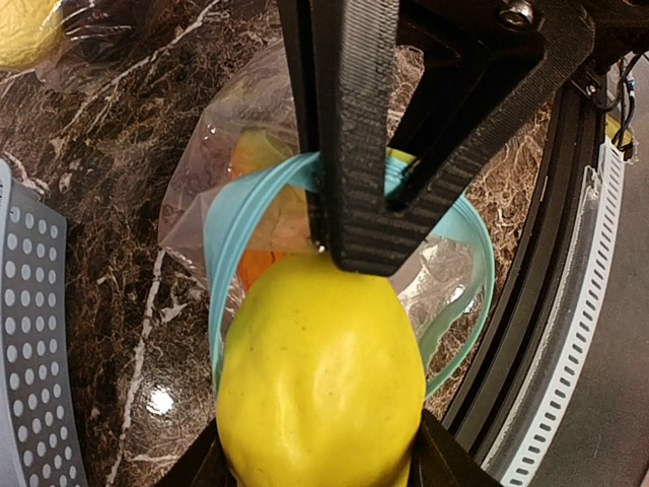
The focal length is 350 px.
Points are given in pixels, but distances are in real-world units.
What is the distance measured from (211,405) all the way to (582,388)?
320mm

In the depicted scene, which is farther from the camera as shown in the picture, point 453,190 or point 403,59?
point 403,59

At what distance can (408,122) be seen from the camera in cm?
8.6

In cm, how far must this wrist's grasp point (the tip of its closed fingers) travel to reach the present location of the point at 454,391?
17.3

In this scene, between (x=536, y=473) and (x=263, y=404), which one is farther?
(x=536, y=473)

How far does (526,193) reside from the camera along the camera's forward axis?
0.857ft

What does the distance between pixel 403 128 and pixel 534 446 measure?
0.30 metres

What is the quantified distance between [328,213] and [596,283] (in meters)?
0.33

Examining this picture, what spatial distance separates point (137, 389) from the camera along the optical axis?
0.645 feet

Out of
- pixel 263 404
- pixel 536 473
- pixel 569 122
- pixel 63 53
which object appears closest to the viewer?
pixel 263 404

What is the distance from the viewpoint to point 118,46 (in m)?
0.20

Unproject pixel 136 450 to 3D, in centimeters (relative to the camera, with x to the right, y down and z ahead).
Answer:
(-12.3, 14.1, 18.8)

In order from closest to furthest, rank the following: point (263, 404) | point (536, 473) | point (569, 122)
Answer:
1. point (263, 404)
2. point (536, 473)
3. point (569, 122)

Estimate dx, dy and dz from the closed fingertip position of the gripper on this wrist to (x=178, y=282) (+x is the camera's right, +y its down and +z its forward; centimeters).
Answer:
(-9.1, -3.0, 12.1)

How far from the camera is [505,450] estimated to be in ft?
0.72

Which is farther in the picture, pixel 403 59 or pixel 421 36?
pixel 403 59

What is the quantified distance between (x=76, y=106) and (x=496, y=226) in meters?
0.35

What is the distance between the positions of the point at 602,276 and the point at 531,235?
0.353 ft

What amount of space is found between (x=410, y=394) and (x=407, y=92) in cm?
25.0

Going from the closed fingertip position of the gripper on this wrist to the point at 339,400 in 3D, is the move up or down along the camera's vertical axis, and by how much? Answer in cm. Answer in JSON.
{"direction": "up", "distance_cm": 2.3}

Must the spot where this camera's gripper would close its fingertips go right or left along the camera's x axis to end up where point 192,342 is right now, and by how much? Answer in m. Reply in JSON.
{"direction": "left", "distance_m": 0.082}

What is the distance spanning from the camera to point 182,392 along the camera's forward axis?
201 millimetres

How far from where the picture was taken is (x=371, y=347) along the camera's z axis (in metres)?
0.07

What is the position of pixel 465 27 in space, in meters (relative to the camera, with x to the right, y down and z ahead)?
(0.032, -0.047, 0.060)

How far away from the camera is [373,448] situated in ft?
0.22

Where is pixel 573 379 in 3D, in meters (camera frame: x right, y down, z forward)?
(0.233, 0.122, 0.239)

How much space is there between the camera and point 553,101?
0.944 feet
